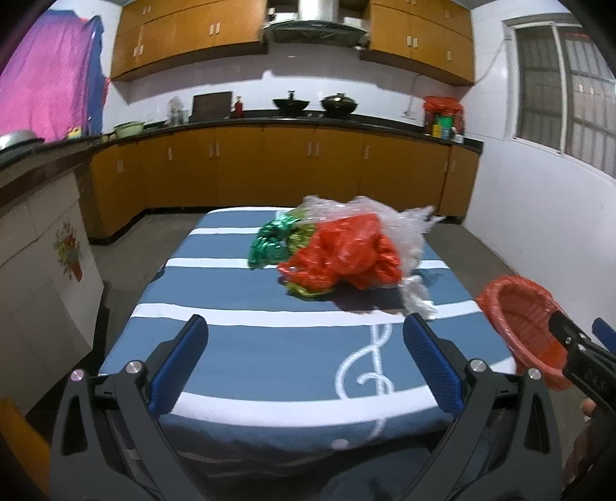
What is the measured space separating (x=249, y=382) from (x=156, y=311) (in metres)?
0.18

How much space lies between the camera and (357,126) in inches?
61.64

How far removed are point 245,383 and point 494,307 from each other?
1.324ft

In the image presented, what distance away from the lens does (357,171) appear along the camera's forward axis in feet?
5.72

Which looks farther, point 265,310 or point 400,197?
point 400,197

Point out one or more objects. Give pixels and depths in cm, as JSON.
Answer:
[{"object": "blue-and-white striped cloth", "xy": [269, 347], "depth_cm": 25.8}]

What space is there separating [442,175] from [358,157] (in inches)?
31.44

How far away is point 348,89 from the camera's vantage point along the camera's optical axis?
1850 millimetres

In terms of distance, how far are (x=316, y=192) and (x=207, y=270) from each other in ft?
5.09

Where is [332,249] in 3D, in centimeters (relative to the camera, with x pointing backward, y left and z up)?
(-32.1, -3.6, 0.2)

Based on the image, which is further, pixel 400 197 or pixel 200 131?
pixel 400 197

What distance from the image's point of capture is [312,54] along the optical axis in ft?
5.44

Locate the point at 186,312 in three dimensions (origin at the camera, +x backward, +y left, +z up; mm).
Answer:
(-289, 165, -84)

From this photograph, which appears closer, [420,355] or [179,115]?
[420,355]

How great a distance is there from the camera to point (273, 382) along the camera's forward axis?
217mm

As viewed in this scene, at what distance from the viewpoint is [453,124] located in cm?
176.0

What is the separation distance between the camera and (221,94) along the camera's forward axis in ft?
5.88

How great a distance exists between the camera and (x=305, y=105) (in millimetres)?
1697
